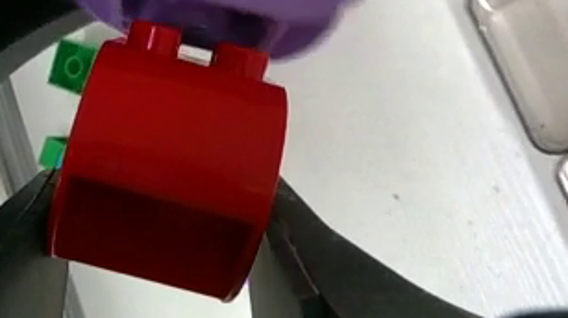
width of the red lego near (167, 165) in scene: 0.032 m.
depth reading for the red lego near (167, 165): 0.112 m.
